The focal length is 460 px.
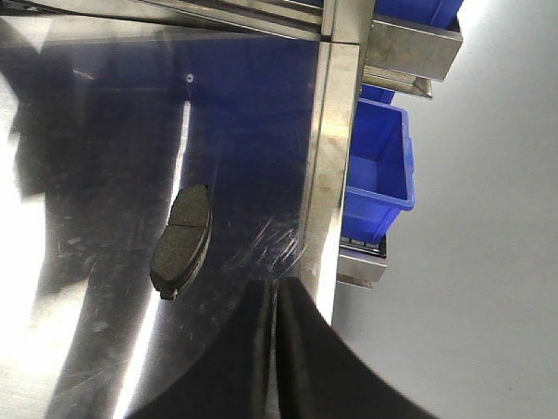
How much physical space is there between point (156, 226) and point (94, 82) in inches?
9.54

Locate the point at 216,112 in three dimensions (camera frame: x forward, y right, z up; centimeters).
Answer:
(50.1, -6.9, 10.7)

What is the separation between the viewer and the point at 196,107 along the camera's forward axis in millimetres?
506

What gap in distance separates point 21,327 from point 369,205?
2.590 feet

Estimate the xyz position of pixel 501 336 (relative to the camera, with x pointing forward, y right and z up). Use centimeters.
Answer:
(119.1, 56.6, -32.4)

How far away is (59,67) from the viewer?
54.7cm

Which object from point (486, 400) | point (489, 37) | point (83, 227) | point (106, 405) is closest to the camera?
point (106, 405)

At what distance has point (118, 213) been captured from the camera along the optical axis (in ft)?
1.300

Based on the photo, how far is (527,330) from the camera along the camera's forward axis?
1.206 metres

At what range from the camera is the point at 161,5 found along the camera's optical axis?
0.621m

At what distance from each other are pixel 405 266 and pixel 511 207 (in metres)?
0.451

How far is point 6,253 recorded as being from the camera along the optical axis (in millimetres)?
365

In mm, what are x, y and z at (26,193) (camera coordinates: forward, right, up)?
(409, -226, 15)

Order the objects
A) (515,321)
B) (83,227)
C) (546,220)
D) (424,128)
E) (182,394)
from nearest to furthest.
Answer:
1. (182,394)
2. (83,227)
3. (515,321)
4. (546,220)
5. (424,128)

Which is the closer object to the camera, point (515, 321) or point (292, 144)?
point (292, 144)

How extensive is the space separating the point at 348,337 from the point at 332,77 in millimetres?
802

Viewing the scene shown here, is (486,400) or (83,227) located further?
(486,400)

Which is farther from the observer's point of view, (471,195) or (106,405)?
(471,195)

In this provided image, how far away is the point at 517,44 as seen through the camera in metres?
2.195

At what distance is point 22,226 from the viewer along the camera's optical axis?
38.4 cm

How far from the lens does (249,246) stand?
379 millimetres

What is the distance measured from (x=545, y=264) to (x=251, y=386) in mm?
1489

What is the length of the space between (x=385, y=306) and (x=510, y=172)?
2.413 feet
